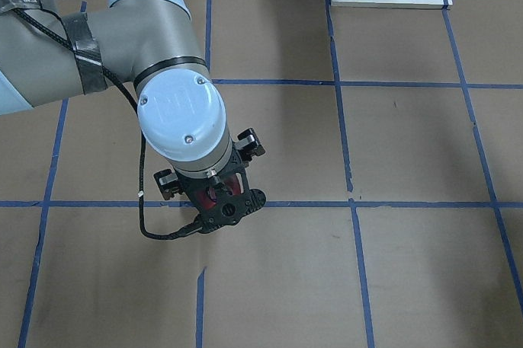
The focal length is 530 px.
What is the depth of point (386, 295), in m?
0.796
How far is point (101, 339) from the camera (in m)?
0.745
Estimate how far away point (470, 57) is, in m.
1.029
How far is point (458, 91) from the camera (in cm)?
98.7
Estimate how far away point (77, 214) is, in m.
0.835
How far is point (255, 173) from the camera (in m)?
0.882
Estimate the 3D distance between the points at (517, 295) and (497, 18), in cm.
56.3
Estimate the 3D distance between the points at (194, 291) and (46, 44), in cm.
44.8
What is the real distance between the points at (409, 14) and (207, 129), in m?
0.750
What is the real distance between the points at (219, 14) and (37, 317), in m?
0.621
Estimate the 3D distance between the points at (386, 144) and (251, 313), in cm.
36.7
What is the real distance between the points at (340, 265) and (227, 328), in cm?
19.4
